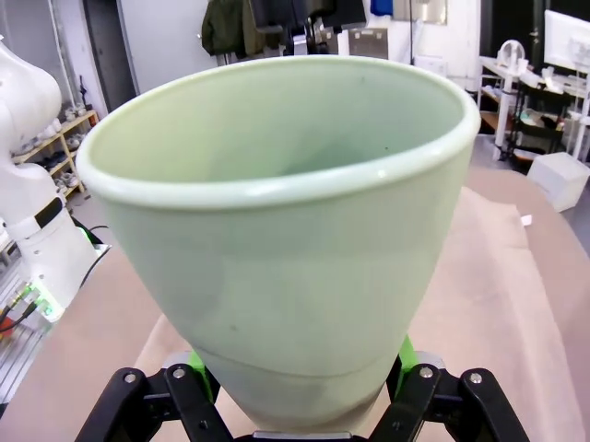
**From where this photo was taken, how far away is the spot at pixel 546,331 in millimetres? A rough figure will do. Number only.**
219

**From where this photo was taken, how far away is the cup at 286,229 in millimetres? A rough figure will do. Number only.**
51

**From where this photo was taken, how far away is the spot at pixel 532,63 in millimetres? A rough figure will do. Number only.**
2756

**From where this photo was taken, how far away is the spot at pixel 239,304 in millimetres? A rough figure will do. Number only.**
61

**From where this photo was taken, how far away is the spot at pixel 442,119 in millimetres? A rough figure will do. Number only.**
76

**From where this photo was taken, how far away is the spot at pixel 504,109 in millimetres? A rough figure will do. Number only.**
1963

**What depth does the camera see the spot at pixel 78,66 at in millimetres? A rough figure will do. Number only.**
3750

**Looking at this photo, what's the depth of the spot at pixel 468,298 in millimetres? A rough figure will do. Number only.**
253

